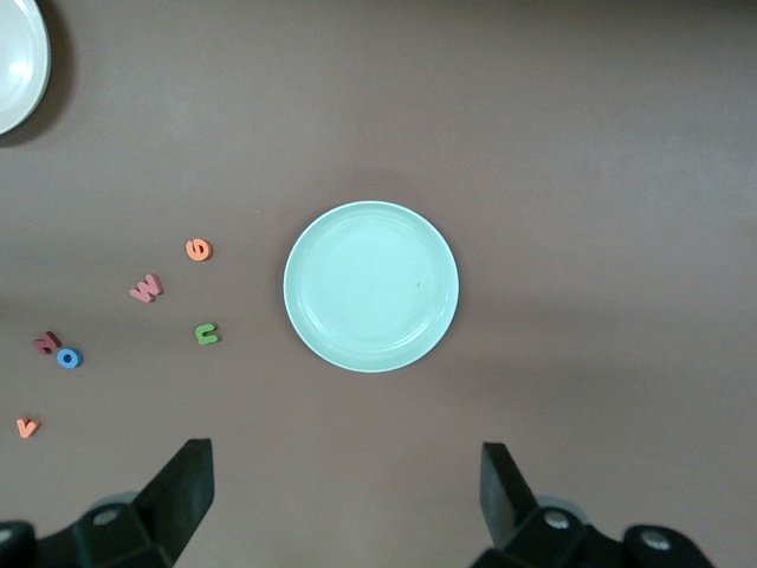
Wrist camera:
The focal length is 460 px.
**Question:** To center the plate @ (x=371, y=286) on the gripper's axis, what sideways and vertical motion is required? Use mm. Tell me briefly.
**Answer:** Just 3 mm to the right and 14 mm up.

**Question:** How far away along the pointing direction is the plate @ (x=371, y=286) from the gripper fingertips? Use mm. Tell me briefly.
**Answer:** Around 383 mm forward.

